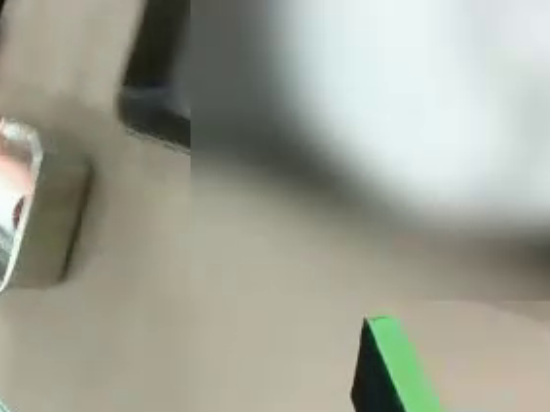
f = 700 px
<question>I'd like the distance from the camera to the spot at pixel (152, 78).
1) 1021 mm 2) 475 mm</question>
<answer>2</answer>
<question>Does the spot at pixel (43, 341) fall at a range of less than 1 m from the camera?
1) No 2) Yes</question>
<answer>2</answer>
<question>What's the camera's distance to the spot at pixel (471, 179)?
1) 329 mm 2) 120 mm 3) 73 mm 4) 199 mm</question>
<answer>1</answer>
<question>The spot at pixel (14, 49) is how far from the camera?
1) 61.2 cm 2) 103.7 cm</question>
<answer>1</answer>
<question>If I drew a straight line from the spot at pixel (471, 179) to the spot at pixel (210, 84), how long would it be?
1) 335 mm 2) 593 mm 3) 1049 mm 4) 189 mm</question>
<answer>4</answer>
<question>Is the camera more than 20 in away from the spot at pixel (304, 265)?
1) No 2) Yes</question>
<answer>1</answer>
